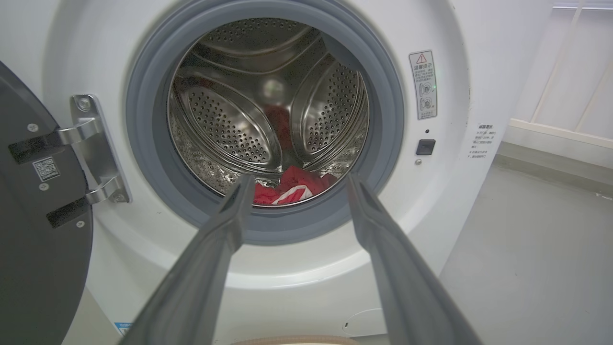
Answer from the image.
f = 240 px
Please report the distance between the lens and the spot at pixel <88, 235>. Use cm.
approx. 26.2 cm
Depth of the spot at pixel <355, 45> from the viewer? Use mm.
approx. 243 mm
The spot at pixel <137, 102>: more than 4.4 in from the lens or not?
yep
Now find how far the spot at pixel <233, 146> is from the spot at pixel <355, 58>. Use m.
approx. 0.509 m
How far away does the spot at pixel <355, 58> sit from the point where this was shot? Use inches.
approx. 11.3 in
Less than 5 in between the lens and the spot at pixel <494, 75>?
nope
